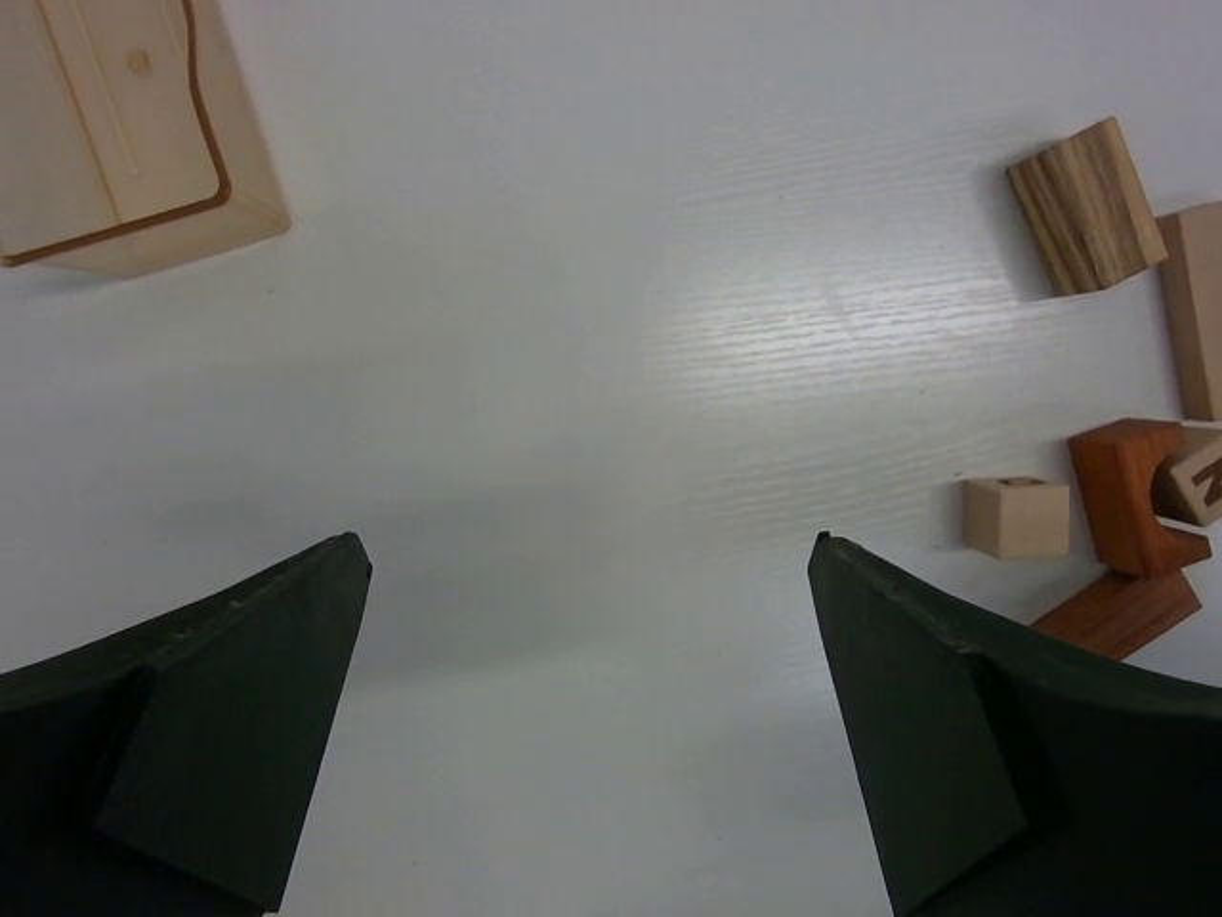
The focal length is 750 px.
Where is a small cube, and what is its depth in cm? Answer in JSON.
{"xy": [1016, 516], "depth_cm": 29.8}
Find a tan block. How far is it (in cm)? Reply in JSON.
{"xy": [1190, 476], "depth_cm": 29.9}
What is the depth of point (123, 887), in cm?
7.9
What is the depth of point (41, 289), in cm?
29.8
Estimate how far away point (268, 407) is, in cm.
30.8
